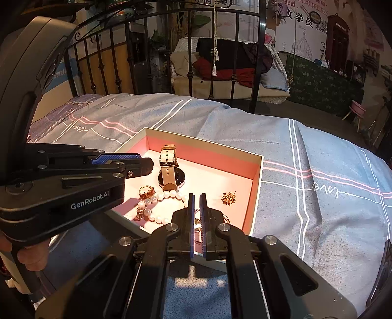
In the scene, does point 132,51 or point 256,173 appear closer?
point 256,173

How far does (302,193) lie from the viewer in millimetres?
194

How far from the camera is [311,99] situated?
1.676 meters

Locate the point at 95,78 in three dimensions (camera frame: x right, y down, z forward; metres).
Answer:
(-0.655, -0.526, 0.731)

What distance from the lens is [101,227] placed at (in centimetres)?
15.4

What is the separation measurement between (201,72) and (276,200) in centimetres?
125.2

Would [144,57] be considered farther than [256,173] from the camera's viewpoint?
Yes

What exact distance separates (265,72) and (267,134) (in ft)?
4.059

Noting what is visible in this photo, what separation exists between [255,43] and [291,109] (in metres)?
0.950

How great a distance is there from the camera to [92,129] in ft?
1.011

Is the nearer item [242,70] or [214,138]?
[214,138]

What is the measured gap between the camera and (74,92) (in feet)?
2.600

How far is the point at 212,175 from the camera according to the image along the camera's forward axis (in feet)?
0.752

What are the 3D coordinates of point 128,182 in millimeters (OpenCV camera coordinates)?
(-105, 37, 217)

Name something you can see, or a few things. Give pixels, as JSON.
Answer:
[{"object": "white pearl bracelet", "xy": [156, 200]}]

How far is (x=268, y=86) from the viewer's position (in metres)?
1.076

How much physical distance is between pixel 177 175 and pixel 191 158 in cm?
4.4

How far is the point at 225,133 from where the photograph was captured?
1.020 feet
